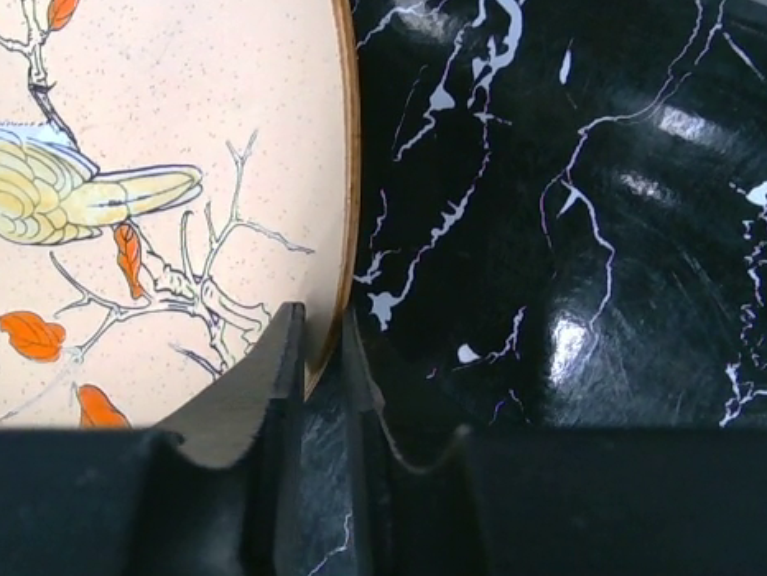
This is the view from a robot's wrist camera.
Prompt: What is the distance that the fingertips are from the bird plate near column 88, row 37? Answer in a sentence.
Response: From the fingertips, the distance to the bird plate near column 88, row 37 comes to 10.7 cm.

